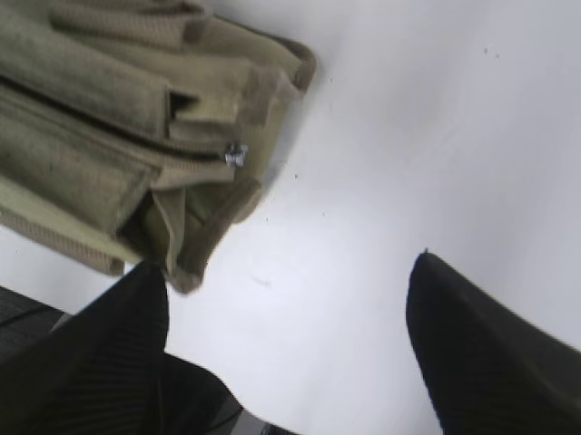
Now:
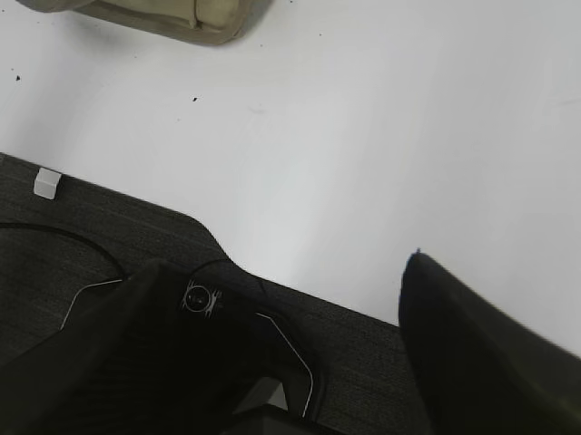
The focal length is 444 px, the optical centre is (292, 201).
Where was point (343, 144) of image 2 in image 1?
[338, 323]
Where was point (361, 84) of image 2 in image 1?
[358, 269]
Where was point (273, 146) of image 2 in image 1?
[277, 318]
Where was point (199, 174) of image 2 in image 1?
[213, 336]
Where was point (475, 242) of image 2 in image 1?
hidden
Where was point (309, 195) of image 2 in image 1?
[307, 363]
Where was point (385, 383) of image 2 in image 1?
hidden
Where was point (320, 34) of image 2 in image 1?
[322, 213]
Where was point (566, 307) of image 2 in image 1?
out of view
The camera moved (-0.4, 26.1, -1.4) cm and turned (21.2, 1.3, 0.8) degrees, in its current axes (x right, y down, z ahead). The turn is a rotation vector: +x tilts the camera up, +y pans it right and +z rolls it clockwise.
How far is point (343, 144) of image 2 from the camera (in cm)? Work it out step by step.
Match in image 1: (338, 323)
Lens distortion: small
With the camera's turn undone = (338, 323) rotated by (-21.2, -1.3, -0.8) degrees = (339, 529)
Shift in y = 529 - 144 = 385 px
Pixels from centre = 529 - 201 = 328 px
Depth = (focal length * move down - pixels from centre * move ahead) / shift = (444 * 26.1 - 328 * (-1.4)) / 385 = (11588.4 - (-459.2)) / 385 = 12047.6 / 385 = 31.3 cm
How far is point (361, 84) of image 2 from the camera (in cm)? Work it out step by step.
Match in image 1: (358, 269)
Lens distortion: small
With the camera's turn undone = (358, 269) rotated by (-21.2, -1.3, -0.8) degrees = (358, 455)
Shift in y = 455 - 84 = 371 px
Pixels from centre = 455 - 201 = 254 px
Depth = (focal length * move down - pixels from centre * move ahead) / shift = (444 * 26.1 - 254 * (-1.4)) / 371 = (11588.4 - (-355.6)) / 371 = 11944 / 371 = 32.2 cm
